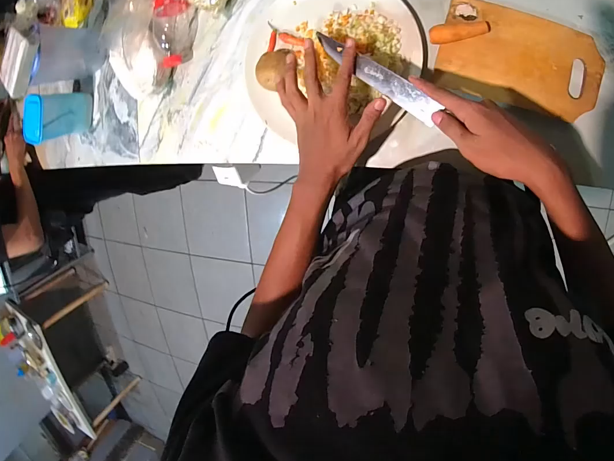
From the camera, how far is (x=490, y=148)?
0.949ft

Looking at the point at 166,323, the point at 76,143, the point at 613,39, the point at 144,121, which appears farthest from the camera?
the point at 166,323

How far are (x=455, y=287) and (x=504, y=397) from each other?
0.334ft

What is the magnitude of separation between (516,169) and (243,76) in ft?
1.359

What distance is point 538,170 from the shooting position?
0.266 meters

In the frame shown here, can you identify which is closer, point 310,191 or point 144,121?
point 310,191

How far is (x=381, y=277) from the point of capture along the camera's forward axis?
25.4 centimetres

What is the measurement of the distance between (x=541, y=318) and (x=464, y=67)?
0.339 meters

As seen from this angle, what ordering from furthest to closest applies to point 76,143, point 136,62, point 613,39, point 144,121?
1. point 76,143
2. point 144,121
3. point 136,62
4. point 613,39

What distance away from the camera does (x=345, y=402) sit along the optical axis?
17.6 cm

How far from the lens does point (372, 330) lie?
0.700 ft

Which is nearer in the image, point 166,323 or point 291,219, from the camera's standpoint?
point 291,219

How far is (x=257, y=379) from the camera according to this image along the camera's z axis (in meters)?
0.220

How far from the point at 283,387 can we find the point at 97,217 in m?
2.437

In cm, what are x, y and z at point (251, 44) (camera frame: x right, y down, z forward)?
(-9.7, -27.7, 48.4)

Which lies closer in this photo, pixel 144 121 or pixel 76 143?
pixel 144 121

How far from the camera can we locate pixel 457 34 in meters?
0.363

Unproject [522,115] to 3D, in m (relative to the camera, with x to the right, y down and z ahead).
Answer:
(0.278, -0.157, 0.390)

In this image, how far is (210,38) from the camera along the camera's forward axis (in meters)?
0.517

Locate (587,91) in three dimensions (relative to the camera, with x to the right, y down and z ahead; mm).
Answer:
(363, -193, 339)

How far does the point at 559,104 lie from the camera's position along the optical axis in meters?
0.359

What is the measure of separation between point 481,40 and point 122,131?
2.172 ft

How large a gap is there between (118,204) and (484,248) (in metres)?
2.240
